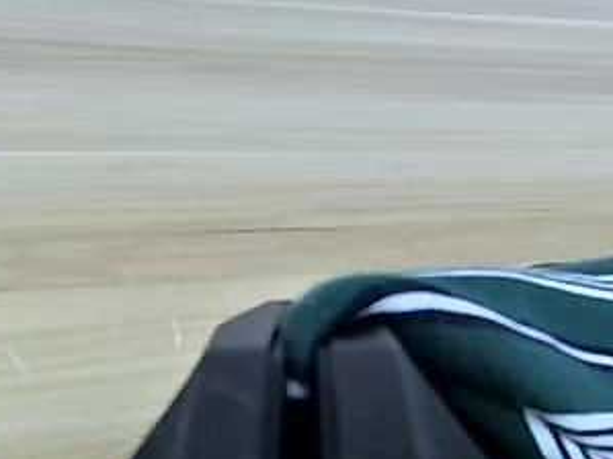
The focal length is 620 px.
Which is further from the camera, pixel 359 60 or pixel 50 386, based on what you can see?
pixel 359 60

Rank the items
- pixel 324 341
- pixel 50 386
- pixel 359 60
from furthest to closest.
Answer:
pixel 359 60
pixel 50 386
pixel 324 341

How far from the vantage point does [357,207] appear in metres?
0.237

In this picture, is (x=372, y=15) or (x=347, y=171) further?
(x=372, y=15)

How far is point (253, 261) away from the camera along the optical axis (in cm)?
20.4

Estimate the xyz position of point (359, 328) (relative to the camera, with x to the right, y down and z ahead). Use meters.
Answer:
(0.007, 0.013, 0.080)

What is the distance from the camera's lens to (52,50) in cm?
28.7

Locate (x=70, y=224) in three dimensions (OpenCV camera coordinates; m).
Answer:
(-0.078, -0.002, 0.200)

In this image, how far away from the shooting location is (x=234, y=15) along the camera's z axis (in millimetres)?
349

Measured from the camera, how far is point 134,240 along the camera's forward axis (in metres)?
0.201

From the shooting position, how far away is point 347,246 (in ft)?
0.720

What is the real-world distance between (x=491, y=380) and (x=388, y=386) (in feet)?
0.098

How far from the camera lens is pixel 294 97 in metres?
0.292

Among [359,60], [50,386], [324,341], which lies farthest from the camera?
[359,60]

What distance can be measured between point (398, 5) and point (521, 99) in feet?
0.375

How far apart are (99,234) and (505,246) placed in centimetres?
14.6

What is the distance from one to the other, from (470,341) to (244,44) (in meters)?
0.263

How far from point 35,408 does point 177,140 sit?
0.129 metres

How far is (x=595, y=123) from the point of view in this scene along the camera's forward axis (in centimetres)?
32.7

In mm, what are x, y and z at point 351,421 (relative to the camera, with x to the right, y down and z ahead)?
(5, 21, 65)

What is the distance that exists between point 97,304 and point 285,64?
0.590 ft

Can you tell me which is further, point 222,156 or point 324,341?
point 222,156

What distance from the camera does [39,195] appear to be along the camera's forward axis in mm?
209
